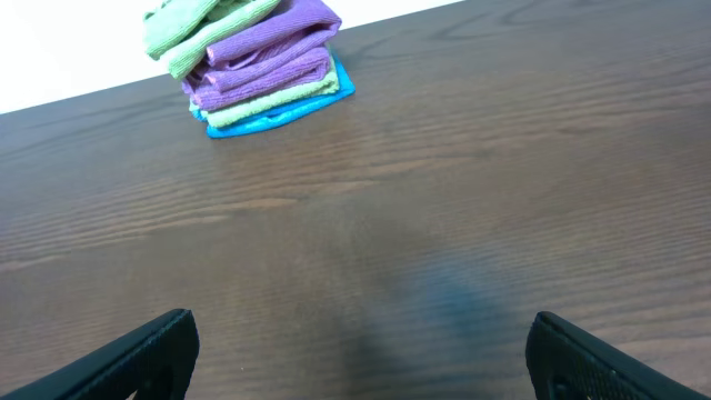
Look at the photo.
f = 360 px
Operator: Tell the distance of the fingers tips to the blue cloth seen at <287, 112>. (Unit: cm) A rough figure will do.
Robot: It measures 34 cm.
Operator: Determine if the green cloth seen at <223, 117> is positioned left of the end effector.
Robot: Yes.
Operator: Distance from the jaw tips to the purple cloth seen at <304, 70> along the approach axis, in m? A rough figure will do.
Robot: It's 0.32 m.
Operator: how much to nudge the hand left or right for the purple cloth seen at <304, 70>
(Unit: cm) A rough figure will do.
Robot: Looks like 5 cm left.
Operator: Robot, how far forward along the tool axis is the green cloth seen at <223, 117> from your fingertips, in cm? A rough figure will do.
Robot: Roughly 31 cm.
